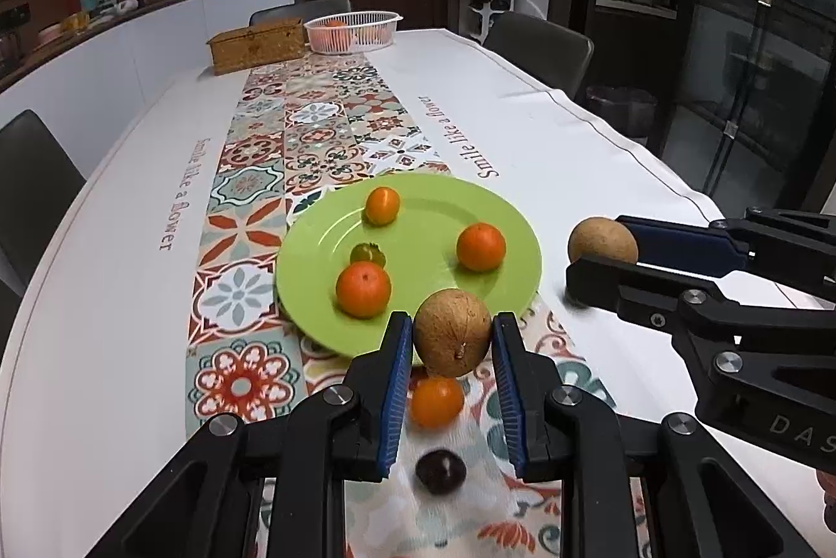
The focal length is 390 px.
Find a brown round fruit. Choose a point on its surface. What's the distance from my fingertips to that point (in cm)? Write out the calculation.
Where the fingertips would meet: at (450, 325), depth ≈ 13.1 cm
Brown round fruit: at (453, 340), depth ≈ 11.4 cm
Ahead = object depth - fingertip depth = 11.4 - 13.1 = -1.7 cm
Right of the fingertips ≈ 0.1 cm
Down from the fingertips ≈ 0.0 cm
Straight-line distance = √(ahead² + right² + down²) = √((-1.7)² + 0.1² + 0.0²) = 1.7 cm
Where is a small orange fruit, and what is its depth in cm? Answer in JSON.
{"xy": [436, 402], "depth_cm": 20.8}
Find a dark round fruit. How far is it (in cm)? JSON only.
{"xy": [441, 472], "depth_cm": 17.9}
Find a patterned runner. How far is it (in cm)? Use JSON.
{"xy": [256, 188], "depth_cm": 41.6}
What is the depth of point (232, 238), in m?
0.35
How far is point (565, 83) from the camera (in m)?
0.68
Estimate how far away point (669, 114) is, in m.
1.34
